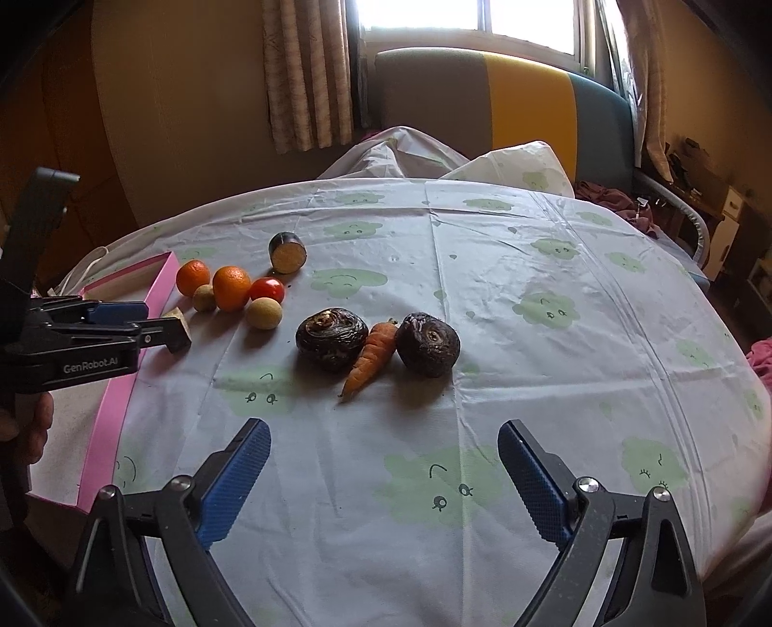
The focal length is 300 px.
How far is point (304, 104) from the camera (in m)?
0.763
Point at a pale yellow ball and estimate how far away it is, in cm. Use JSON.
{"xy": [264, 312], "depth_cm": 21.1}
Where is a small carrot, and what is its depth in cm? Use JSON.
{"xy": [376, 353], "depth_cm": 18.4}
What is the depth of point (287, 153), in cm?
104.1
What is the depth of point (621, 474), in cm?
12.2
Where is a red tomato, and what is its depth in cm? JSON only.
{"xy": [264, 288], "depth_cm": 23.0}
